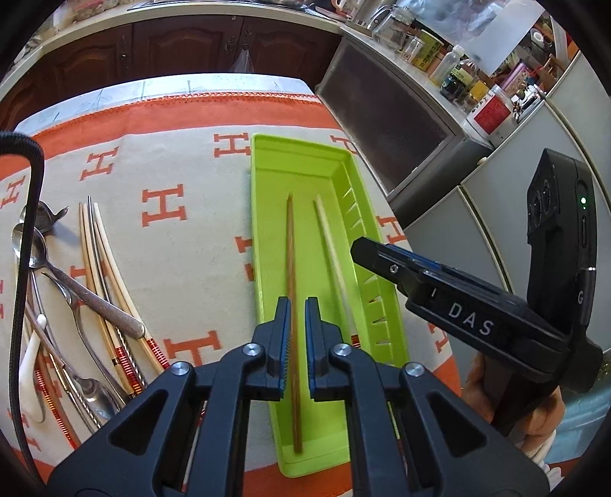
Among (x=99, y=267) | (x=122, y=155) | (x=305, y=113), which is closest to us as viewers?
(x=99, y=267)

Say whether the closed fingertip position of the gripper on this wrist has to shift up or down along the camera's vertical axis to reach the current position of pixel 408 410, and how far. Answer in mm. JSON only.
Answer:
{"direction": "down", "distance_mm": 19}

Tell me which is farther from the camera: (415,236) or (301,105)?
(415,236)

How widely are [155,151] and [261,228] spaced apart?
16.3cm

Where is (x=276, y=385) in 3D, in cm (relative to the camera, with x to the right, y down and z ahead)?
(-0.8, 4.8, 6.7)

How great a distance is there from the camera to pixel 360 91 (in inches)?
25.89

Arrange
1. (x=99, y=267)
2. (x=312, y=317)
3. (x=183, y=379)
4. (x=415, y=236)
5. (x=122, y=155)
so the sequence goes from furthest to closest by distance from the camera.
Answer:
(x=415, y=236) > (x=122, y=155) > (x=99, y=267) > (x=312, y=317) > (x=183, y=379)

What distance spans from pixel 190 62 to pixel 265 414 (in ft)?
3.02

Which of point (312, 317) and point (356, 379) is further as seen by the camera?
point (312, 317)

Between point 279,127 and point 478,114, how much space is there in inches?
21.71

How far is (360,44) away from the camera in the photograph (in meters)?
0.56

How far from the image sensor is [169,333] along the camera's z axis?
0.16 meters

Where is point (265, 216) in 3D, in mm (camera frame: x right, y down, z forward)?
(-34, -23, 234)

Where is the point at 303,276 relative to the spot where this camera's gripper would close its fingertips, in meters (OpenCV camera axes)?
(0.004, 0.000, 0.087)

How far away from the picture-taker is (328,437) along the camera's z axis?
0.496 ft

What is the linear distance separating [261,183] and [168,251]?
0.12 meters

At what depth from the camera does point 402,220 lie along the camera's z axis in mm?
703

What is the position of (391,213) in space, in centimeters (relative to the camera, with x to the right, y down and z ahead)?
(12.7, -3.6, 30.5)

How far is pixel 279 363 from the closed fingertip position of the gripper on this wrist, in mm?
58

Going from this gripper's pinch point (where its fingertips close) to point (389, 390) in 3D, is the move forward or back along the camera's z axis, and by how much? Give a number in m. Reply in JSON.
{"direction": "back", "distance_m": 0.065}

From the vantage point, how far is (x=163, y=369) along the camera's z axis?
13.8 centimetres

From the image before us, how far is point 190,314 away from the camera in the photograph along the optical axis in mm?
170

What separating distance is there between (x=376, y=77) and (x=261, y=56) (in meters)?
0.42

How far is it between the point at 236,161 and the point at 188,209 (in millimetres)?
86

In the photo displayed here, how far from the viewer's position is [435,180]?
54.2cm

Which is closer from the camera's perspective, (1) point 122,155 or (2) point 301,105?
(1) point 122,155

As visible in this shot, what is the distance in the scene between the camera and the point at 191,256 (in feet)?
0.63
